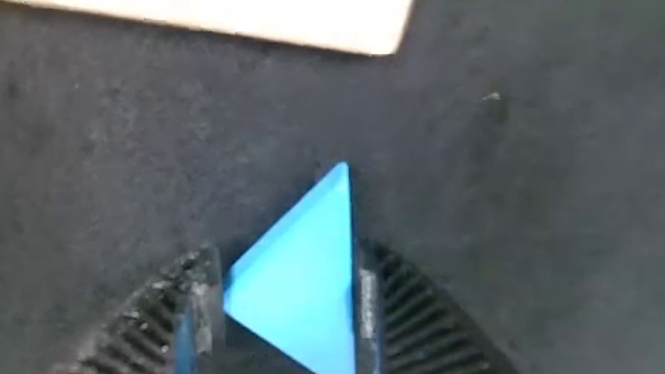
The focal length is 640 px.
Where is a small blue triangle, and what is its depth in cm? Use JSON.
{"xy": [289, 286], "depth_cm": 12.4}
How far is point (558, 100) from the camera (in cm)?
12.2
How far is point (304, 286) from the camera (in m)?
0.124
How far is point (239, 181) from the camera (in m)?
0.124
